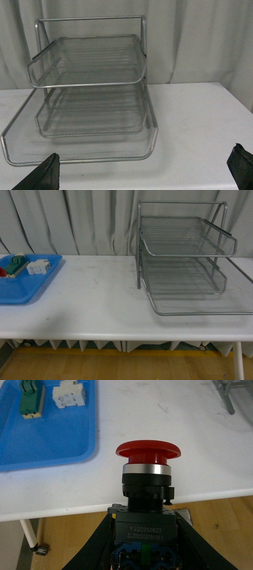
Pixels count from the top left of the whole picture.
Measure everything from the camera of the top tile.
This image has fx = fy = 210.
**Quick one: depth of the spot at x=246, y=134? (in inches)**
21.0 in

**In this picture, how far from the camera is the spot at x=159, y=159? (in inches)**
18.0 in

**How far is the spot at x=68, y=117 to the spot at x=157, y=181? (in inches)**
12.2 in

